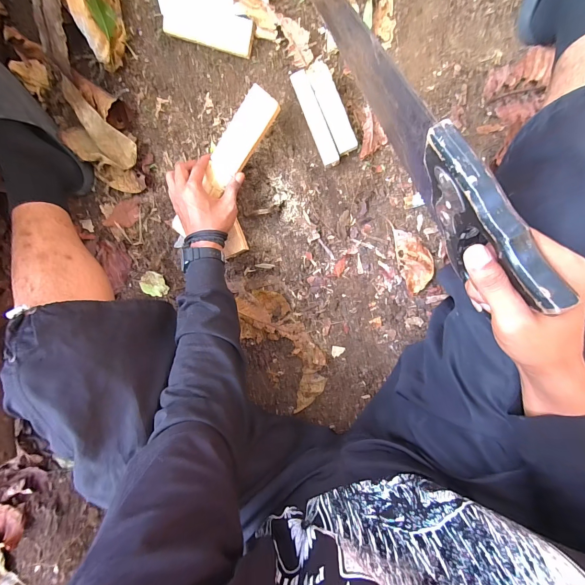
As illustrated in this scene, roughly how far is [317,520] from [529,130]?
22.03 inches

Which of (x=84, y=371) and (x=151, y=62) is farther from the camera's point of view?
(x=151, y=62)

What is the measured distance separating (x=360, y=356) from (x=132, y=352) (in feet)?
1.291

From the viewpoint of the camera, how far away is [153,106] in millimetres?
580

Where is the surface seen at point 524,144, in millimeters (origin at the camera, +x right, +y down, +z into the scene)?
(313, -200, 410)

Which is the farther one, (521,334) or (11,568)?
(11,568)

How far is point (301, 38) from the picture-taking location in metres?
0.514

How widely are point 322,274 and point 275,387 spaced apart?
9.72 inches

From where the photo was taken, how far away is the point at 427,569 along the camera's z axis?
255 millimetres

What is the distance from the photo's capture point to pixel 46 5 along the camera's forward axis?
50.1cm

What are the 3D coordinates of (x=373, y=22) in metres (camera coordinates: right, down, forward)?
(0.142, -0.475, 0.531)

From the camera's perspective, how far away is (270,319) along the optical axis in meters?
0.601

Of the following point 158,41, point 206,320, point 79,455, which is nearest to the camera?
point 79,455

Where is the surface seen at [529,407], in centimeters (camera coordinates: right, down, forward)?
(23.2, 11.2, 29.8)

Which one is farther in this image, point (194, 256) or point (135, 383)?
point (194, 256)

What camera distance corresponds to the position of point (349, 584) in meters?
0.213

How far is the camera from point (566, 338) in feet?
0.774

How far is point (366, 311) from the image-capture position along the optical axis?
58.7 cm

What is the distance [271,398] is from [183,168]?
1.504ft

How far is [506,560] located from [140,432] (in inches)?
14.10

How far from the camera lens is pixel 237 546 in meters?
0.269

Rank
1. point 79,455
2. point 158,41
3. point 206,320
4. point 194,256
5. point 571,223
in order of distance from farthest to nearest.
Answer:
point 158,41, point 194,256, point 206,320, point 79,455, point 571,223

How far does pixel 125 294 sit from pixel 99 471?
15.94 inches
